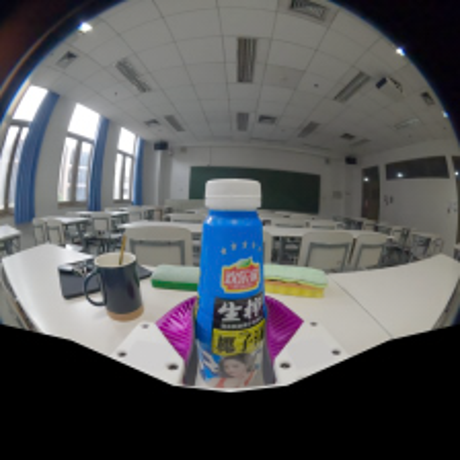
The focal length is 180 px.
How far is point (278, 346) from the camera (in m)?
0.077
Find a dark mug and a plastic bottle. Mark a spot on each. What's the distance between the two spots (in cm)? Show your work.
Dark mug: pixel (120, 290), depth: about 22.6 cm
Plastic bottle: pixel (231, 313), depth: about 9.7 cm
Difference in the image plane: about 17.5 cm
Depth difference = 22.6 - 9.7 = 12.9 cm
Total distance = sqrt(difference in the image plane^2 + depth difference^2) = sqrt(17.5^2 + 12.9^2) = 21.7 cm
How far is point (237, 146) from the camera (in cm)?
560.9
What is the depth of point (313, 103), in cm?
252.8
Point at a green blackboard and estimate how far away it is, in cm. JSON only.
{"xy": [284, 189], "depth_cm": 545.5}
